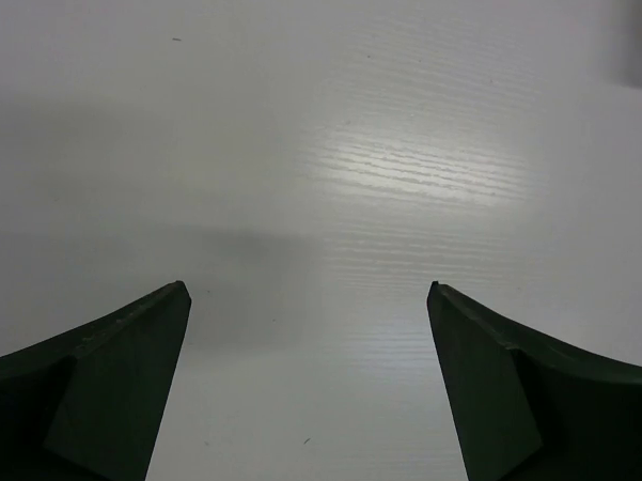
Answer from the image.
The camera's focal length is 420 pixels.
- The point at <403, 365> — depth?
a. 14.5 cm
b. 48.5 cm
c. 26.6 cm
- c
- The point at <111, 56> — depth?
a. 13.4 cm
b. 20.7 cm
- b
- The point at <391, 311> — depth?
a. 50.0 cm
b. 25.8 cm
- b
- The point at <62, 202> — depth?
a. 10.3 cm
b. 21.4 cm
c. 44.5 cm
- b
